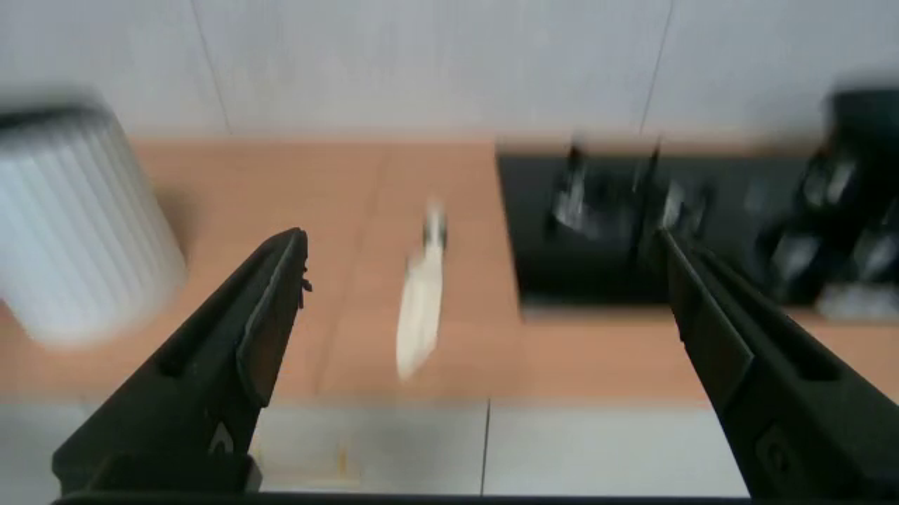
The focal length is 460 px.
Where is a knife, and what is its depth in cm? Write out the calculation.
Location: (419, 292)
Edge pixels: (403, 288), (441, 294)
Apparent span = √((441 - 403)² + (294 - 288)²) = 38 px
Actual span ≈ 3.9 cm
Depth = focal length × actual span / apparent span = 460 × 3.9 / 38 = 47.2 cm
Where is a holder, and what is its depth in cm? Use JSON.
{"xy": [77, 223], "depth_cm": 39.8}
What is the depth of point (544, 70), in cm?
81.0
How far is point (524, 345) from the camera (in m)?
0.433
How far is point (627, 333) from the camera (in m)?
0.446
